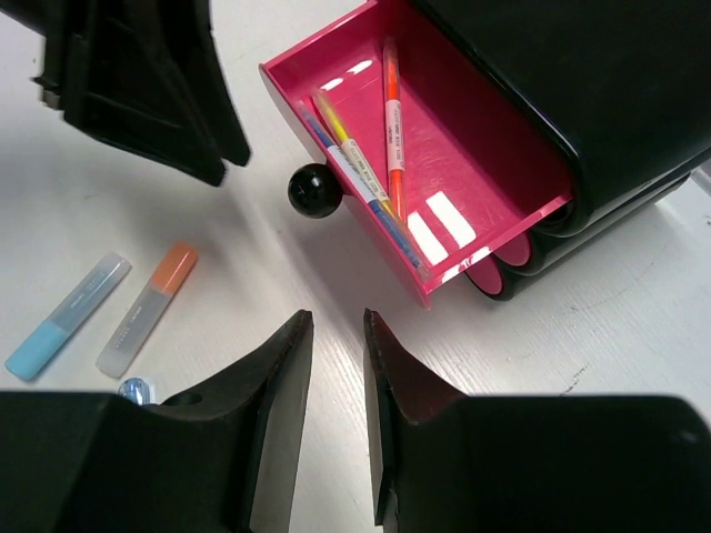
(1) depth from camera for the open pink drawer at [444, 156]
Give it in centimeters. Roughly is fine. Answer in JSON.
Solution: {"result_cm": 26}
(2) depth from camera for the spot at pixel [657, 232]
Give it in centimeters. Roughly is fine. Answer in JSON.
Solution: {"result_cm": 38}
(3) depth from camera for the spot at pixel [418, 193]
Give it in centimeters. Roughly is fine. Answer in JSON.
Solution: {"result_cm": 25}
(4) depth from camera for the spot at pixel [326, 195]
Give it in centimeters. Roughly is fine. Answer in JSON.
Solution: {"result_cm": 23}
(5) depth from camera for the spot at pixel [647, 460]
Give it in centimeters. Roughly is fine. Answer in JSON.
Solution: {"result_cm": 3}
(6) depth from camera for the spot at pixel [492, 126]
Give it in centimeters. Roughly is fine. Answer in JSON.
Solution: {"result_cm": 23}
